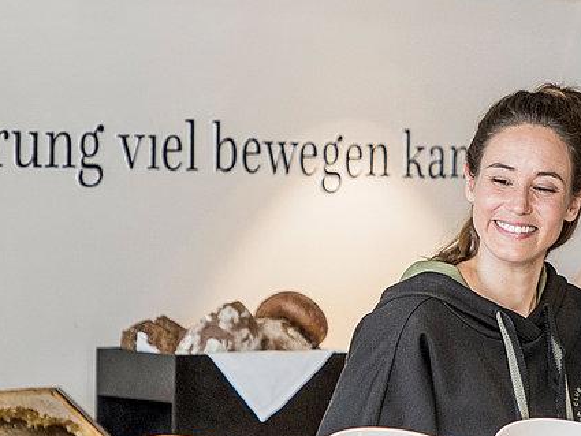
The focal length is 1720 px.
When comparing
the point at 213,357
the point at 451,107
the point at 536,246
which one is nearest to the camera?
the point at 536,246

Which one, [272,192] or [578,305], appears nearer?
[578,305]

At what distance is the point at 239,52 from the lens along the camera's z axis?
425 cm

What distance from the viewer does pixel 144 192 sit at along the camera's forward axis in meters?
4.14

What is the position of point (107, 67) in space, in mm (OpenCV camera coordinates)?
(-419, -347, 4062)

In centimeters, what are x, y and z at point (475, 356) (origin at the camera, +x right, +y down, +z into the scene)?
(24, 18, 224)

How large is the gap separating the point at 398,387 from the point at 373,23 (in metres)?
2.35

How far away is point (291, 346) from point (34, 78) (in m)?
0.84

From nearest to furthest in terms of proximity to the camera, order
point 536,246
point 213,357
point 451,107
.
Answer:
point 536,246, point 213,357, point 451,107

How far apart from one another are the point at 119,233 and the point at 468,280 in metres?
1.90

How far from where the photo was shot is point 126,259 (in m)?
4.13

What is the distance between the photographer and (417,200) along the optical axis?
457 cm

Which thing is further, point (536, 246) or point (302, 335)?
point (302, 335)

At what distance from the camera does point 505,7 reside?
461cm

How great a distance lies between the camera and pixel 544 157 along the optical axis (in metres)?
2.23

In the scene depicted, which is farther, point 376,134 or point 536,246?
point 376,134

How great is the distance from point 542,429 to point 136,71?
2192 millimetres

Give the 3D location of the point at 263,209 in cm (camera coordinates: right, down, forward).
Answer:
(-7, -2, 433)

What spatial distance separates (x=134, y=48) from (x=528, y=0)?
3.82 feet

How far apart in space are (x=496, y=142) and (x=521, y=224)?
0.38 ft

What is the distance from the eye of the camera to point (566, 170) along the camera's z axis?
2.26 metres

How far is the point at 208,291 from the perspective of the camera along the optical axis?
13.9ft

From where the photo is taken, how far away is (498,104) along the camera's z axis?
2.34 m
